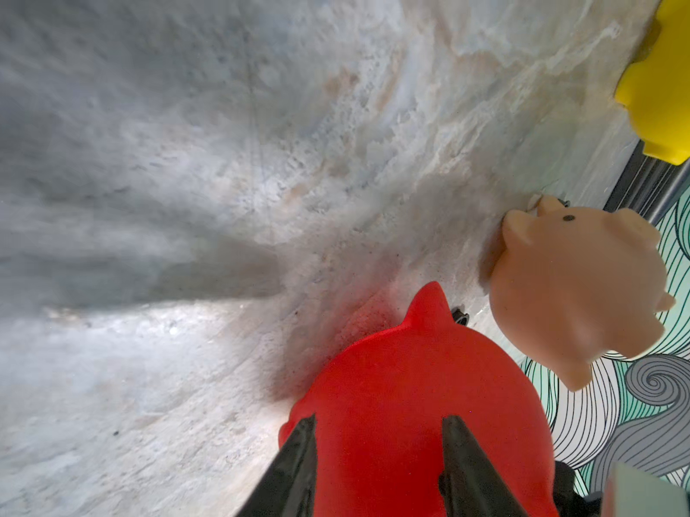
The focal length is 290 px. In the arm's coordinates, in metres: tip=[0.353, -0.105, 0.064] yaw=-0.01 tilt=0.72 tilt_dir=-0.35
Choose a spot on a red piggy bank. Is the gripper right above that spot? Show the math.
Red piggy bank: pixel (416, 403)
Going straight down, the gripper lands at: (299, 322)
Gap right in the image ≈ 0.019 m
Gap up in the image ≈ -0.009 m
Image right, in the arm's axes = (cos(yaw), sin(yaw)) = (cos(-0.01), sin(-0.01)) = (1.000, -0.010)
Image up, in the arm's axes = (-sin(yaw), cos(yaw)) = (0.010, 1.000)
Move = gap right × image right + gap up × image up = 0.019 × (1.000, -0.010) + (-0.009) × (0.010, 1.000) = (0.019, -0.009) m
New position = tip + move = (0.353, -0.105) + (0.019, -0.009) = (0.372, -0.114) m
Length of the move = √(0.019² + (-0.009)²) = 0.021 m
Lined up (within 0.02 m)? 0.021 ≥ 0.02, so no
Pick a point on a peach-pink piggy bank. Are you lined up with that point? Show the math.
Peach-pink piggy bank: pixel (574, 287)
Going straight down, the gripper lands at: (299, 322)
Gap right in the image ≈ 0.156 m
Gap up in the image ≈ -0.030 m, ignoring height (the point only appears above the landing spot because of the viewpoint)
Image right, in the arm's axes = (cos(yaw), sin(yaw)) = (cos(-0.01), sin(-0.01)) = (1.000, -0.010)
Image up, in the arm's axes = (-sin(yaw), cos(yaw)) = (0.010, 1.000)
Move = gap right × image right + gap up × image up = 0.156 × (1.000, -0.010) + (-0.030) × (0.010, 1.000) = (0.156, -0.032) m
New position = tip + move = (0.353, -0.105) + (0.156, -0.032) = (0.509, -0.137) m
Length of the move = √(0.156² + (-0.032)²) = 0.159 m
Lined up (within 0.02 m)? 0.159 ≥ 0.02, so no
